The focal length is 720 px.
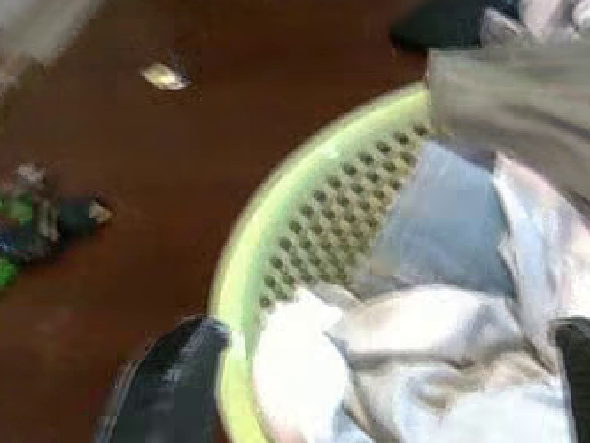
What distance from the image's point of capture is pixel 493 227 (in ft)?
0.947

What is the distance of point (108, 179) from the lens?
547 millimetres

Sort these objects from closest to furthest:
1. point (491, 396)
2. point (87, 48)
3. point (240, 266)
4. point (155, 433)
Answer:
point (155, 433) < point (491, 396) < point (240, 266) < point (87, 48)

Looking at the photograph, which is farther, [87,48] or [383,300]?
[87,48]

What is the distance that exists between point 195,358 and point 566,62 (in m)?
0.262

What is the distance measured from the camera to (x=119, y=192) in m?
0.532

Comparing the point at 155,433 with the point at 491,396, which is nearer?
the point at 155,433

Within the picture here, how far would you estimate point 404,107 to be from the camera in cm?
36.1

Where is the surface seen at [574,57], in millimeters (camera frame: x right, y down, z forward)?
(120, -70, 305)

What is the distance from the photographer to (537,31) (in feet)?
1.151

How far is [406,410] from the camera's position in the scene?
0.770 ft

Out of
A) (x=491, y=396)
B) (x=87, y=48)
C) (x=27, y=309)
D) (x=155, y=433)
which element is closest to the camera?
(x=155, y=433)

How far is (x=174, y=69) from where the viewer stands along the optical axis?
0.665m

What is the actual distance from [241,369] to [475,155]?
0.144m

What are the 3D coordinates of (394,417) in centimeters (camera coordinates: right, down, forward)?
(3.3, 6.4, 23.4)

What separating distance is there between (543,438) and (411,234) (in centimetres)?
11.4

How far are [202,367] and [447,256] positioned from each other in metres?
0.209

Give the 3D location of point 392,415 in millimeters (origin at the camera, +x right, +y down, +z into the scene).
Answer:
(32, 64, 234)

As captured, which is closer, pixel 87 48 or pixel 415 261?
pixel 415 261

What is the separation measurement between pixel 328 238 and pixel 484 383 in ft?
0.408

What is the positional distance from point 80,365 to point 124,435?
0.357 meters

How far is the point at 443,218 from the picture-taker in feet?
0.972

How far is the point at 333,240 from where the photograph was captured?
1.151 ft
